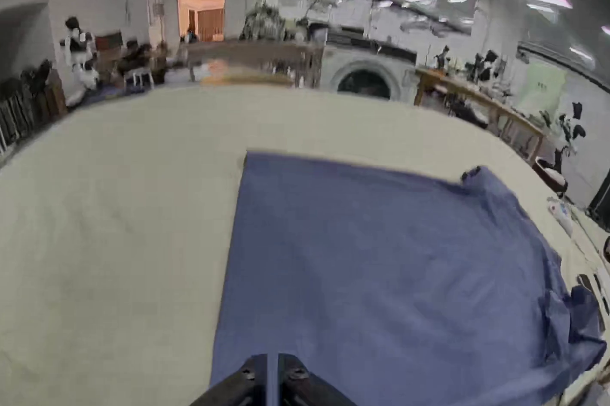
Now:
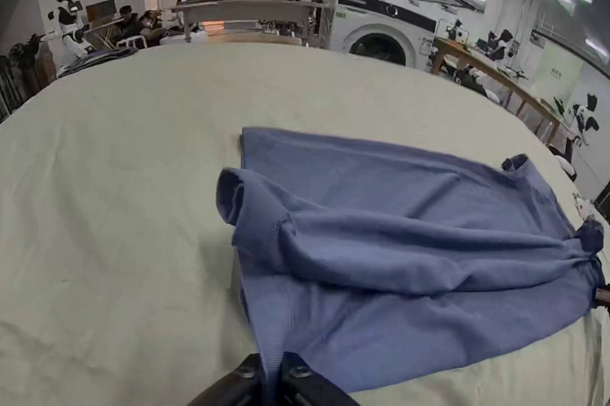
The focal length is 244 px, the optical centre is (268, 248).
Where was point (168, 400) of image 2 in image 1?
[190, 330]
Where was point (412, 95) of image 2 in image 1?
[387, 126]
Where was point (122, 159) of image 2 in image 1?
[154, 181]
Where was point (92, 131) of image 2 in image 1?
[125, 159]
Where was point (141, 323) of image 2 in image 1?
[174, 283]
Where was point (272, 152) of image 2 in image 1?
[264, 178]
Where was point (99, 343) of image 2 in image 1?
[142, 297]
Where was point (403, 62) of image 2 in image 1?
[387, 94]
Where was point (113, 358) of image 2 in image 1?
[152, 305]
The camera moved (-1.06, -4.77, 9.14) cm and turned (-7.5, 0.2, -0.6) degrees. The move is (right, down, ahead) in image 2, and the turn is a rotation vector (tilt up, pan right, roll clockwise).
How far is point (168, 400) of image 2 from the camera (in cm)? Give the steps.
In image 1: (190, 330)
Lens distortion: too large to triangulate
Depth ≈ 12.4 cm
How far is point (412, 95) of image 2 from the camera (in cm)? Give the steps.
In image 1: (387, 126)
Lens distortion: too large to triangulate
Depth ≈ 45.1 cm
